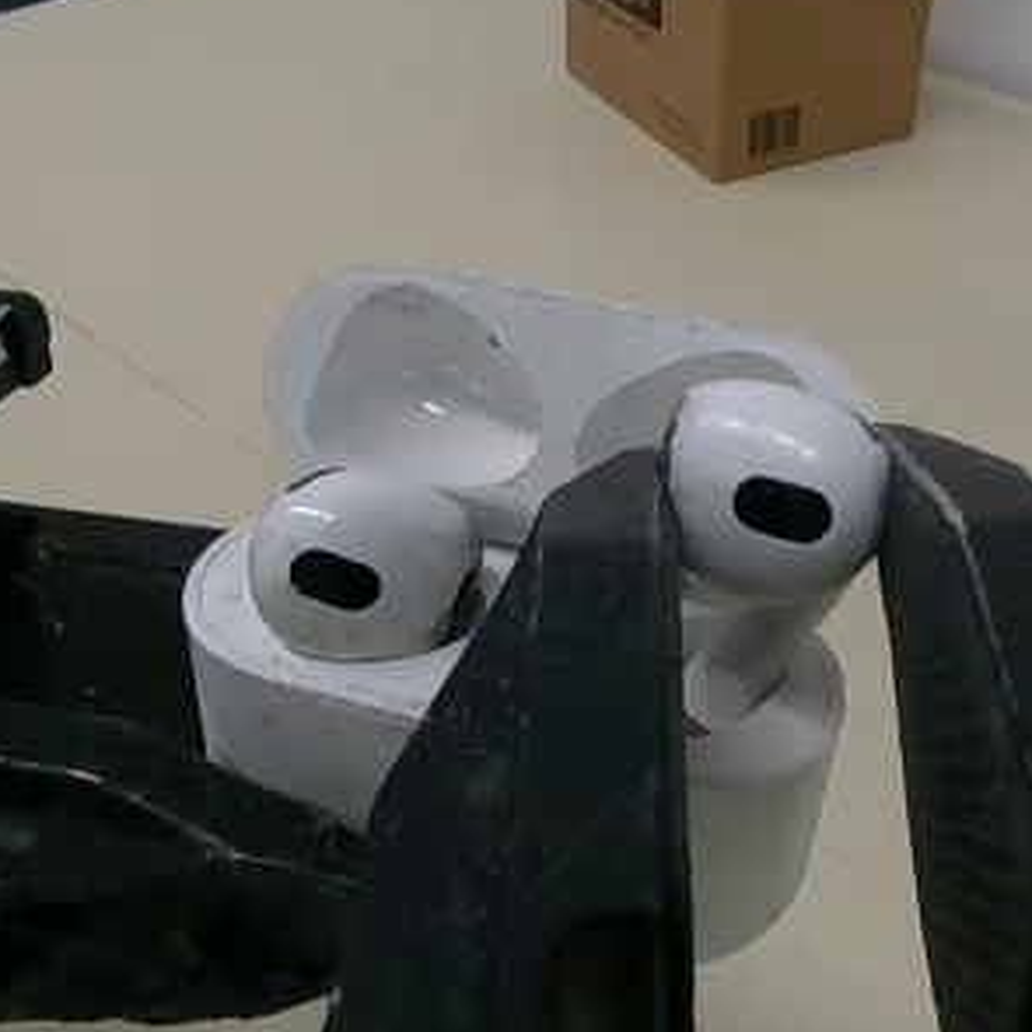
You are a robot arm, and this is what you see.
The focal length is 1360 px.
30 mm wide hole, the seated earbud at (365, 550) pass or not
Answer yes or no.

yes

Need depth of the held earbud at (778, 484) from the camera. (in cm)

9.2 cm

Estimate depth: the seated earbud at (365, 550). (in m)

0.098 m

